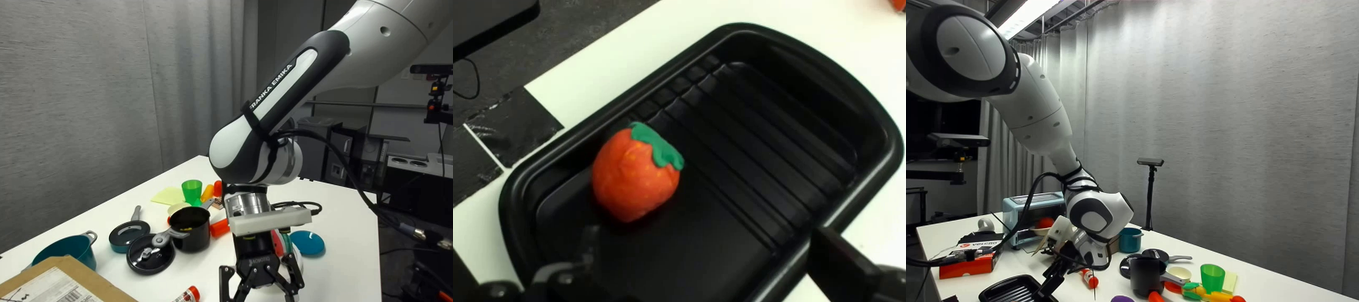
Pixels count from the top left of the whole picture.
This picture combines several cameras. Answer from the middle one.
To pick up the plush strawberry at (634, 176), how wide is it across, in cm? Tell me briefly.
Around 5 centimetres, I'd say.

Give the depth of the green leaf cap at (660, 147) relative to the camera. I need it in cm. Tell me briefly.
Depth: 21 centimetres.

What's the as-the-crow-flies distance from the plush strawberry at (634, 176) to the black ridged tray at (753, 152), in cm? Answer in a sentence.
They're about 11 centimetres apart.

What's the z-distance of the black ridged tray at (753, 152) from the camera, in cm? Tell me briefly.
Looks like 27 centimetres.

